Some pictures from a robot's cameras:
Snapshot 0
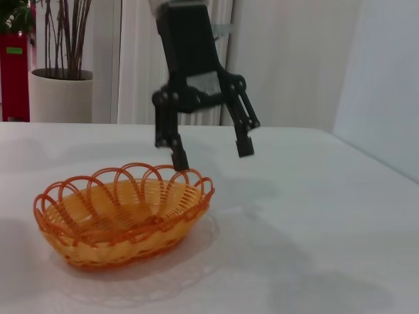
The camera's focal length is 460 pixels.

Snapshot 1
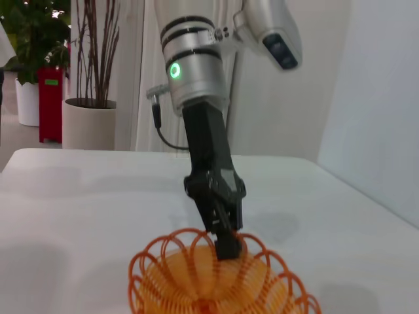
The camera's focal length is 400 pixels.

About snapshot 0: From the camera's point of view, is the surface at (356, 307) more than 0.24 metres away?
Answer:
Yes.
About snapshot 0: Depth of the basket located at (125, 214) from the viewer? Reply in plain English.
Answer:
From where the picture was taken, the basket located at (125, 214) is about 0.462 metres away.
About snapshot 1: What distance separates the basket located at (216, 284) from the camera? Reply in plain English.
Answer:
Along the camera's viewing axis, the basket located at (216, 284) is 0.356 metres out.
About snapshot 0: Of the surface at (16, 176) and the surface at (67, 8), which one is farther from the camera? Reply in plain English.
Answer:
Measured from the camera, the farther of the surface at (67, 8) and the surface at (16, 176) is the surface at (67, 8).
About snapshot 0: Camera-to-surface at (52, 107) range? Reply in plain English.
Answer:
The camera sees the surface at (52, 107) at a depth of 2.148 metres.
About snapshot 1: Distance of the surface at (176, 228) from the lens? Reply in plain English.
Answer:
The estimated depth of the surface at (176, 228) from the camera is 0.494 metres.
